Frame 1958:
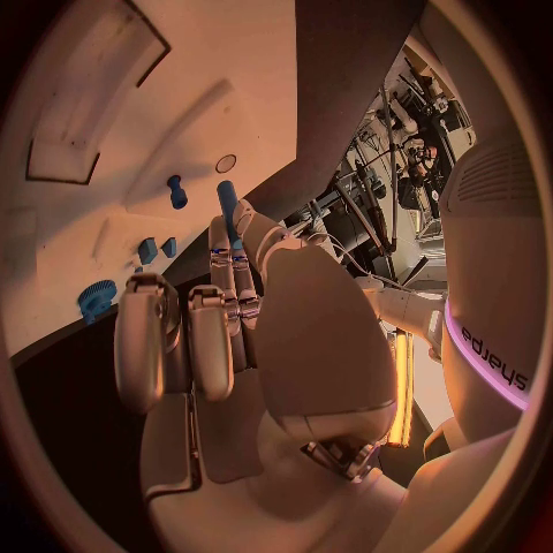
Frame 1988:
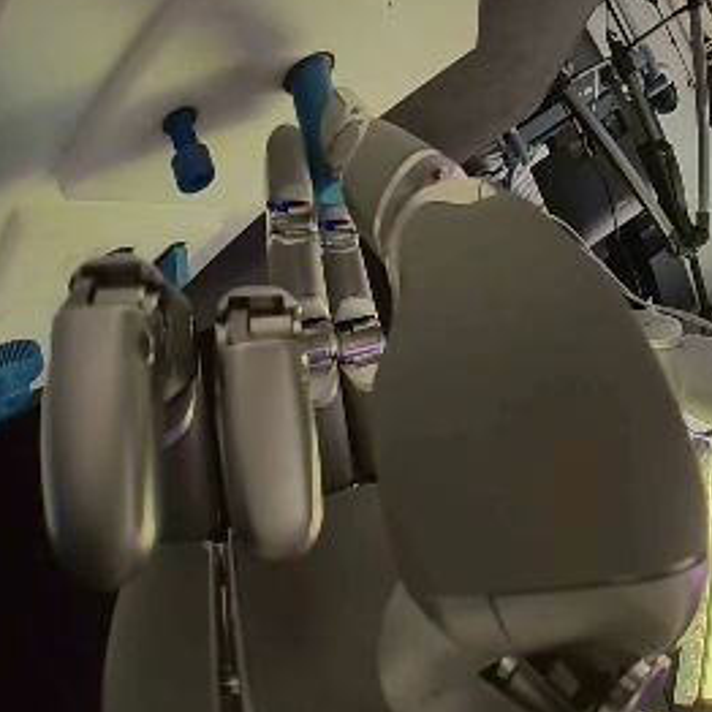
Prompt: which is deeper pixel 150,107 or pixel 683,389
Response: Probably pixel 683,389.

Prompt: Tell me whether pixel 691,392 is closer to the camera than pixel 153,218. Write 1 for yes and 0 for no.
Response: 0

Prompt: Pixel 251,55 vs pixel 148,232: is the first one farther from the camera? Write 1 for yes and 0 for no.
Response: 0

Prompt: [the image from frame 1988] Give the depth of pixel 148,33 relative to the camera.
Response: Its depth is about 2.8 inches.

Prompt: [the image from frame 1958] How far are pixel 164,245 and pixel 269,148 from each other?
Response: Close to 6.7 inches.

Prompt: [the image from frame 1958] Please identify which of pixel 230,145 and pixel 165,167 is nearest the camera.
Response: The closer one is pixel 165,167.

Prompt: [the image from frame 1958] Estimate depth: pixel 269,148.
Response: Close to 6.3 inches.

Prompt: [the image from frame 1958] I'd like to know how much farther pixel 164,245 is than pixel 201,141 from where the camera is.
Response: Something like 3.5 inches.

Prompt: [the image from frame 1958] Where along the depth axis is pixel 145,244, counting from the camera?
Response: Approximately 5.5 inches.

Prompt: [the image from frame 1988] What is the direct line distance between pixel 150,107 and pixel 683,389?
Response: Estimated: 20.9 inches.

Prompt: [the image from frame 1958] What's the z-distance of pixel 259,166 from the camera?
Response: 7.2 inches.

